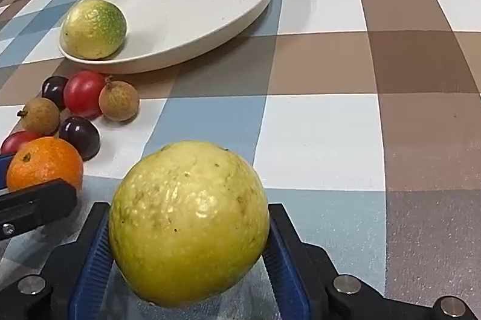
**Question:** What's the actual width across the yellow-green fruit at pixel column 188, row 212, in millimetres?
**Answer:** 49 mm

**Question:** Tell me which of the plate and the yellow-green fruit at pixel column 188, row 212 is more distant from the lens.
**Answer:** the plate

